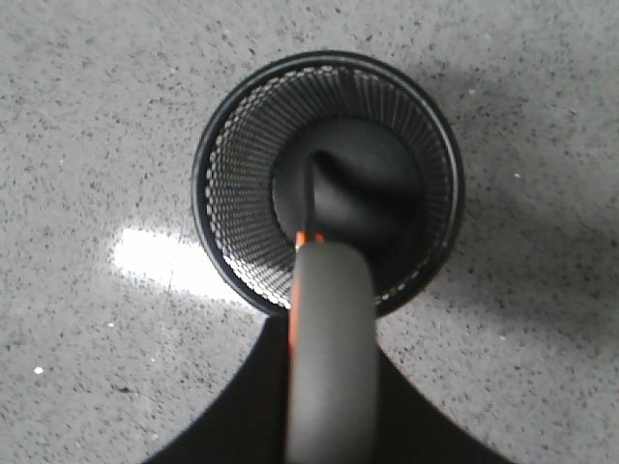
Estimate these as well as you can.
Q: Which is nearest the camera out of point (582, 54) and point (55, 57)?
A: point (582, 54)
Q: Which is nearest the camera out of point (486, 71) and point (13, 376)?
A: point (486, 71)
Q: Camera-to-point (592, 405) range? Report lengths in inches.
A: roughly 9.2 inches
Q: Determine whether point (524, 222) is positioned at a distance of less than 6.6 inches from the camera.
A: no
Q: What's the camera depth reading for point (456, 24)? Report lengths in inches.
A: roughly 9.6 inches
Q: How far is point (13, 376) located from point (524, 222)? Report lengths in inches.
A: roughly 11.7 inches
